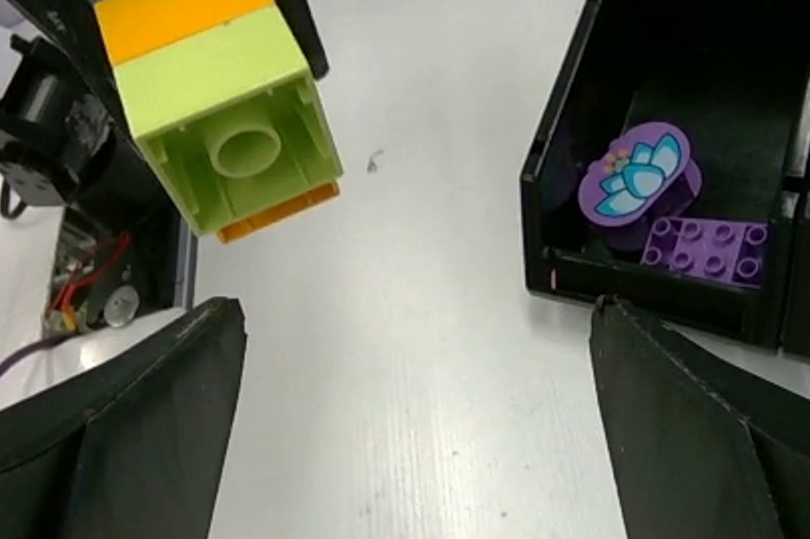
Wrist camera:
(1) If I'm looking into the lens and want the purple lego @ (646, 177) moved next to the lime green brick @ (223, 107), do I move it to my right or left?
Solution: right
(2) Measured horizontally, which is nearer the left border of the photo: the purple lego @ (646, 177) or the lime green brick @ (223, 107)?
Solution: the lime green brick
